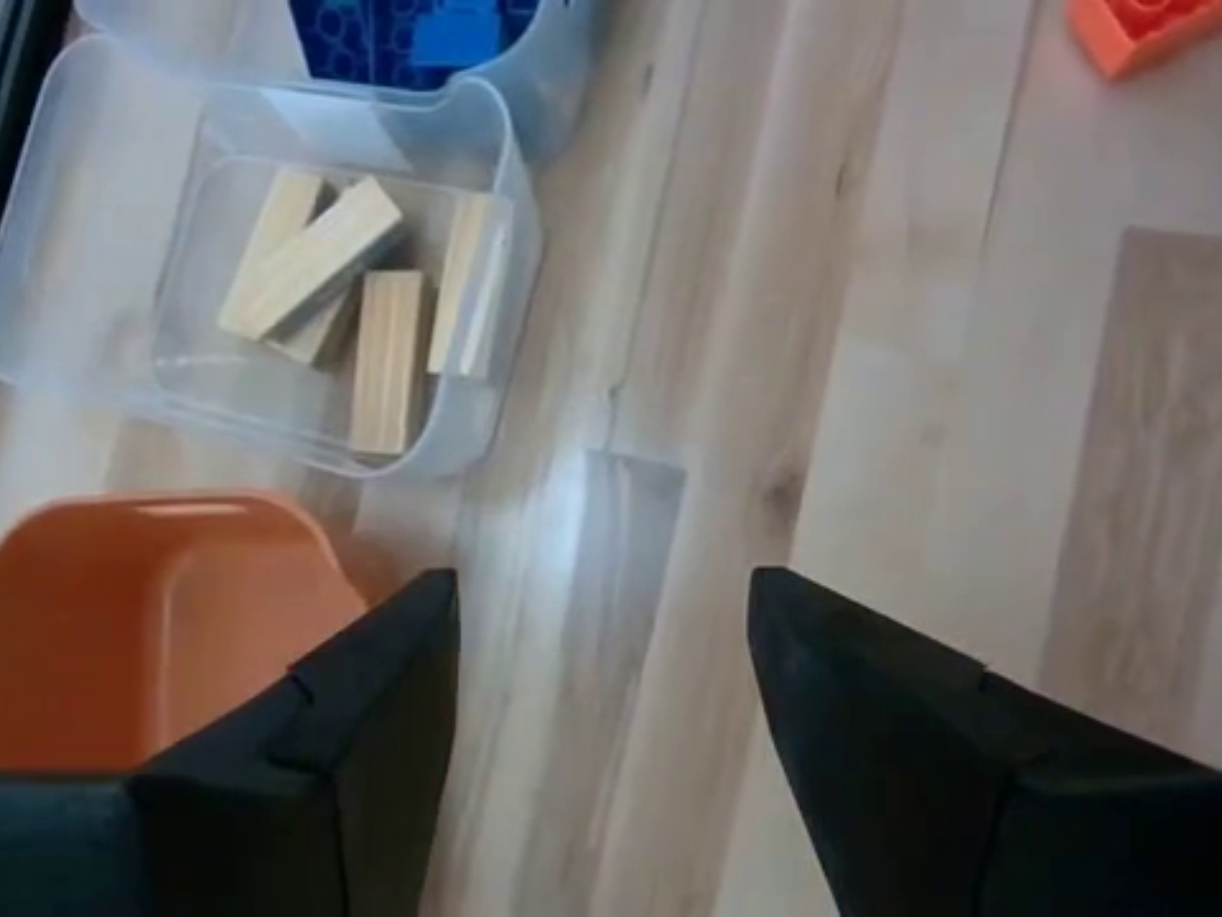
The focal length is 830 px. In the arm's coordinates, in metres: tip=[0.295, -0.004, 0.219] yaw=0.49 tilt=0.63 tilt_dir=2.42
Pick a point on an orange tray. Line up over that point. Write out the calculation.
Orange tray: pixel (166, 597)
Spot straight below the gripper: (697, 645)
Gap right in the picture ≈ -0.231 m
Gap up in the picture ≈ 0.022 m
Picture right, in the arm's axes = (cos(yaw), sin(yaw)) = (cos(0.49), sin(0.49)) = (0.882, 0.471)
Picture up, in the arm's axes = (-sin(yaw), cos(yaw)) = (-0.471, 0.882)
Move = gap right × picture right + gap up × picture up = -0.231 × (0.882, 0.471) + 0.022 × (-0.471, 0.882) = (-0.214, -0.089) m
New position = tip + move = (0.295, -0.004) + (-0.214, -0.089) = (0.081, -0.093) m
Length of the move = √((-0.214)² + (-0.089)²) = 0.232 m
Lined up already (within 0.02 m)? 0.232 ≥ 0.02, so no
